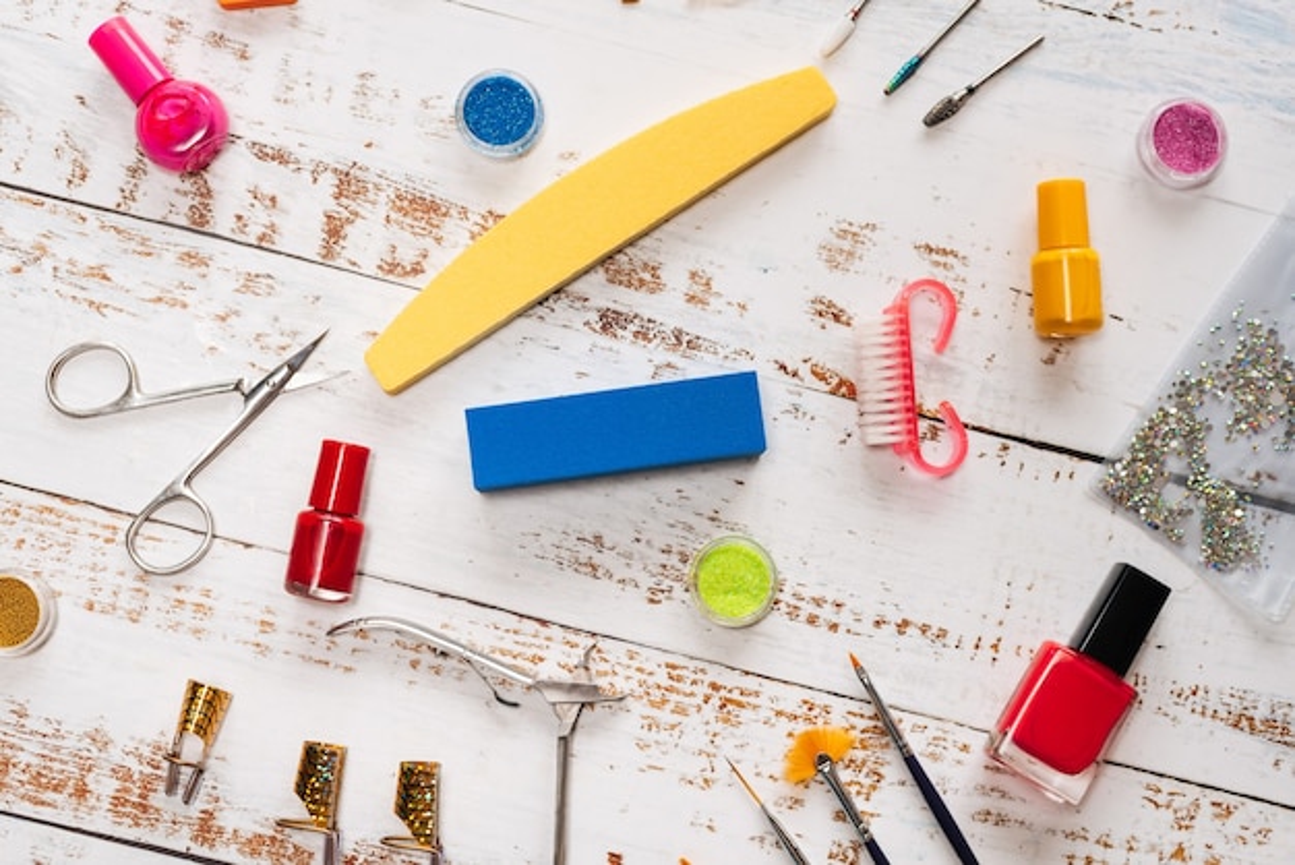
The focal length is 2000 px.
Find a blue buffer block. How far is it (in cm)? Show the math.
Location: (615, 431)
Endpoints: (470, 450), (760, 412)
Size in pixels = √((760 − 470)² + (450 − 412)²) = 292 px
Physical size ≈ 9.3 cm
Depth = focal length × physical size / size in pixels = 2000 × 9.3 / 292 = 63.7 cm
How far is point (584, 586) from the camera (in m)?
0.651
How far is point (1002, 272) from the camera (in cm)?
65.2
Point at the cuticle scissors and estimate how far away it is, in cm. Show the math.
Location: (201, 460)
Endpoints: (127, 526), (327, 332)
Size in pixels = √((327 − 127)² + (526 − 332)²) = 279 px
Physical size ≈ 9.0 cm
Depth = focal length × physical size / size in pixels = 2000 × 9.0 / 279 = 64.5 cm
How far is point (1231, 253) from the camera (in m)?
0.653
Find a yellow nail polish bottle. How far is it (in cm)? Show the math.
Location: (1066, 263)
Endpoints: (1062, 179), (1068, 336)
Size in pixels = √((1068 − 1062)² + (336 − 179)²) = 157 px
Physical size ≈ 5.0 cm
Depth = focal length × physical size / size in pixels = 2000 × 5.0 / 157 = 63.7 cm
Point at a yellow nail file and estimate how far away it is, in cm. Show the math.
Location: (592, 220)
Endpoints: (369, 365), (820, 75)
Size in pixels = √((820 − 369)² + (365 − 75)²) = 536 px
Physical size ≈ 17.2 cm
Depth = focal length × physical size / size in pixels = 2000 × 17.2 / 536 = 64.2 cm
